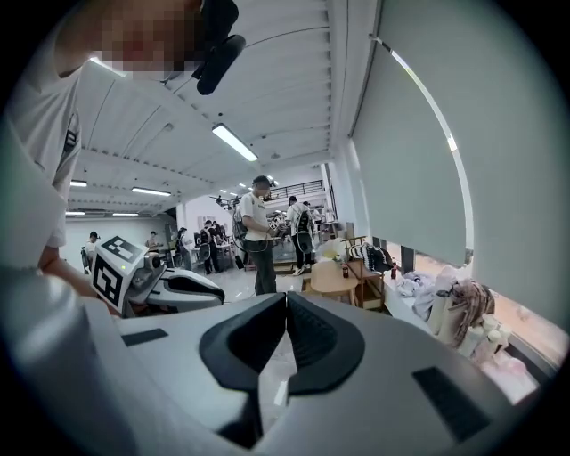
Which of these two is further from the camera: point <376, 220>, point <190, 146>? Answer: point <190, 146>
Looking at this photo, what's the depth of point <353, 214> in m? Answer: 2.30 metres
I want to know how far point <225, 253> is from the camera. Report lengths in m. Answer: 4.12 metres
What's the depth to point <186, 192> in m? Answer: 4.15 metres
At what distance from the camera does point <252, 170> appear in m? Answer: 3.66 metres
Determine whether point <207, 207> is positioned at a distance of less than 2.6 metres from the camera. Answer: no
how far is point <252, 170> from point <190, 146> in real life
Report lengths in m. Answer: 1.84 metres
Work out how far point <225, 253> is from point <186, 192>. Report lengths in m. Answer: 2.68 metres
